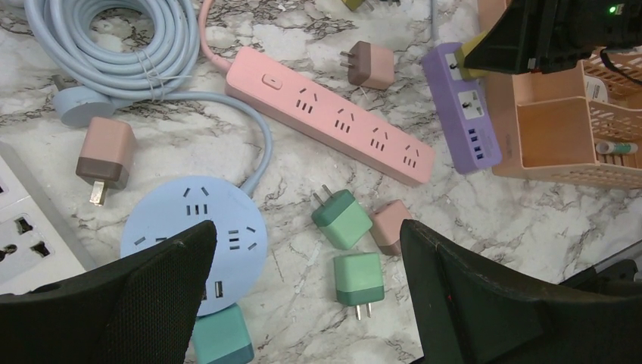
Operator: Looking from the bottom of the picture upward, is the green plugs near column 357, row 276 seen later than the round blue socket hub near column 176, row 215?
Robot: no
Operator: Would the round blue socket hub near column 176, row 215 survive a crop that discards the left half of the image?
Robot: no
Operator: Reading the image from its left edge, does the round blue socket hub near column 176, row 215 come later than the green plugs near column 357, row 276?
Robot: no
